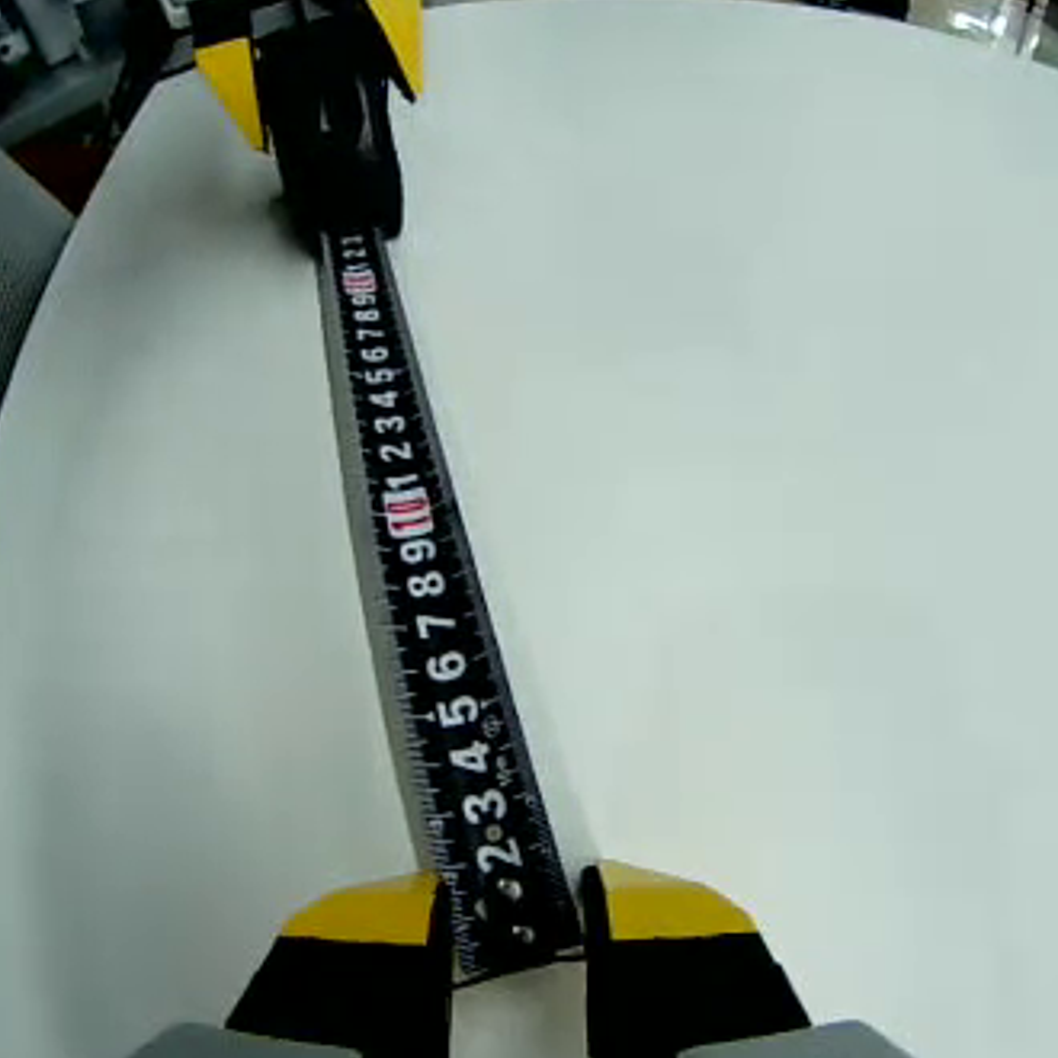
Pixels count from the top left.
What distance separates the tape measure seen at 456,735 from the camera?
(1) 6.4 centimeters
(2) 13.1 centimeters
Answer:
(2) 13.1 centimeters
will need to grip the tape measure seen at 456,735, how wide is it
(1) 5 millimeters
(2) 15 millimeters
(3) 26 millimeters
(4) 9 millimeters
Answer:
(3) 26 millimeters
